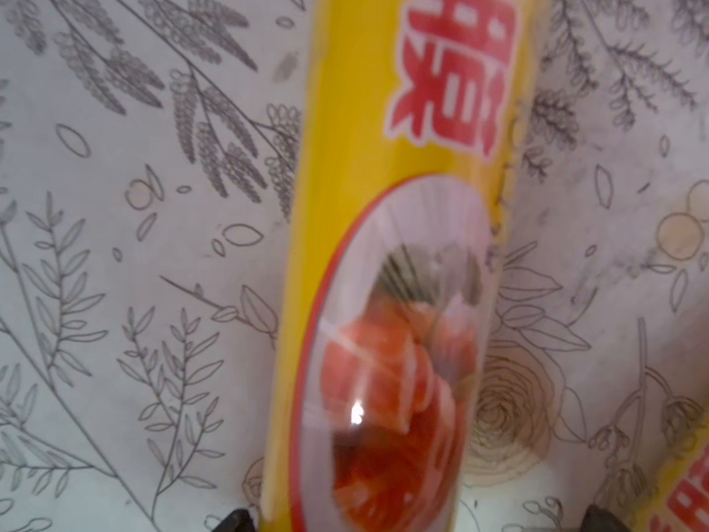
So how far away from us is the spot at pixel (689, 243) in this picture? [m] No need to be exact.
about 0.09 m
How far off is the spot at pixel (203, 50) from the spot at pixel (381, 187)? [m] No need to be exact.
about 0.06 m
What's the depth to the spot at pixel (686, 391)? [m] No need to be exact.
about 0.09 m
